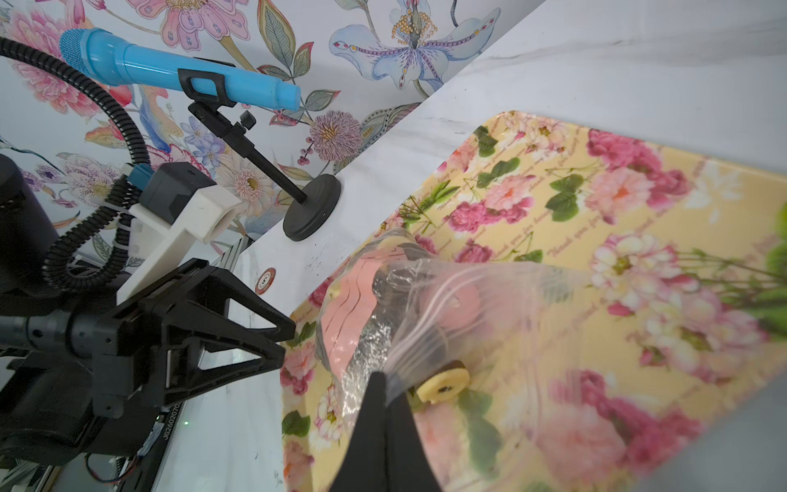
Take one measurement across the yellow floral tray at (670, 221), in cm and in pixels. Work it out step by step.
Real span ≈ 20.3 cm
Opposite edges: (521, 112), (707, 428)
Apparent span = √((707 − 521)² + (428 − 112)²) = 367 px
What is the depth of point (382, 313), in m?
0.139
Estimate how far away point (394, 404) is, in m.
0.078
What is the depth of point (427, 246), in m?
0.231
